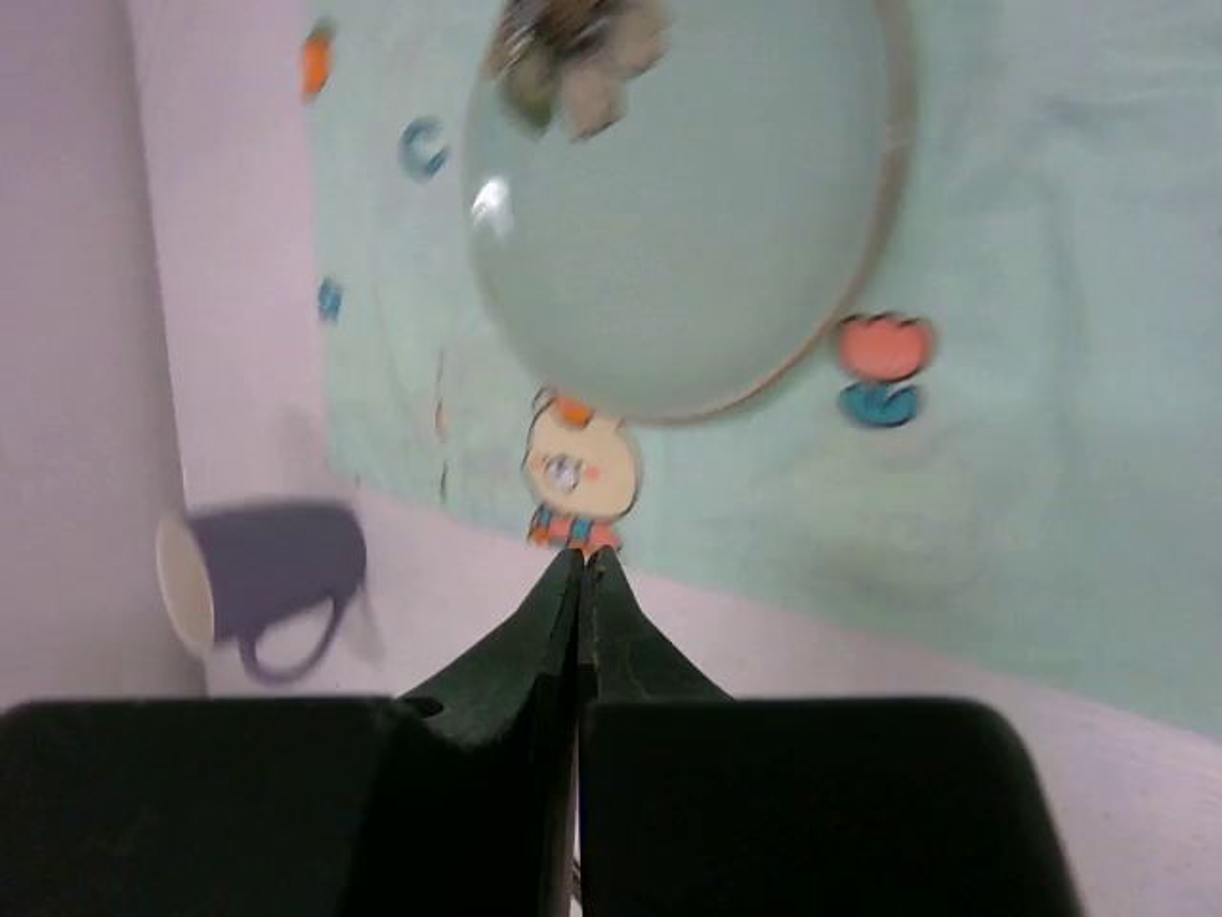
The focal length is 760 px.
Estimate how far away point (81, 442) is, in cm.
64.4
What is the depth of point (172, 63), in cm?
55.8
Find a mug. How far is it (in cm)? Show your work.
Position in the image: (239, 568)
Opposite edges: (165, 604), (362, 583)
Span in the image = √((362 - 165)² + (604 - 583)²) = 198 px
Physical span ≈ 11.8 cm
Depth = focal length · physical span / span in the image = 760 · 11.8 / 198 = 45.3 cm
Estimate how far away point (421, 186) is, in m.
0.389
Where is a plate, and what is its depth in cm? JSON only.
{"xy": [673, 256], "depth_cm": 29.2}
